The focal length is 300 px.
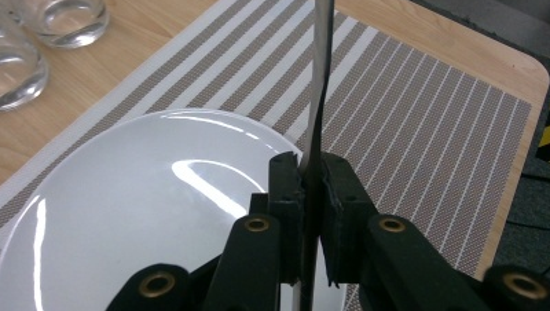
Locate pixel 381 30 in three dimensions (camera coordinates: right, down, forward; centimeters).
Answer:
(10.4, -12.2, 29.1)

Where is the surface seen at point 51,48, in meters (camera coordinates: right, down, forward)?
(-0.195, -0.093, 0.263)

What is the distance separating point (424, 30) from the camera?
11.57 inches

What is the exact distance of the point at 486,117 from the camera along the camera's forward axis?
0.25 meters

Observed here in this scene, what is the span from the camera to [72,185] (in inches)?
7.76

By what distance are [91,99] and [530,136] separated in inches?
14.33

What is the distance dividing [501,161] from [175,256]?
25.5cm

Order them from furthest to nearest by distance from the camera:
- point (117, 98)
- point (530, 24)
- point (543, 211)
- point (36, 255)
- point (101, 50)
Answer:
point (530, 24)
point (543, 211)
point (101, 50)
point (117, 98)
point (36, 255)

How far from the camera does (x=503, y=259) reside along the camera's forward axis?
0.79 metres

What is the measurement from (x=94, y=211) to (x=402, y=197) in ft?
0.70

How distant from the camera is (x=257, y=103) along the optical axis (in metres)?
0.25

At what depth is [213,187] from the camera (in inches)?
8.22

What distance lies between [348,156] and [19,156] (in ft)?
0.80

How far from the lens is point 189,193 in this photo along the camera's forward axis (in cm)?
20.7

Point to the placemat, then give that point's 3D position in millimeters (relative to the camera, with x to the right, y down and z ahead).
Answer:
(417, 131), at (117, -20, 243)

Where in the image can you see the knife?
[319, 76]

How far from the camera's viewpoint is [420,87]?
262 mm

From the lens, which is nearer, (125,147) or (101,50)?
(125,147)

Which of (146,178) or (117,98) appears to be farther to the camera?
(117,98)
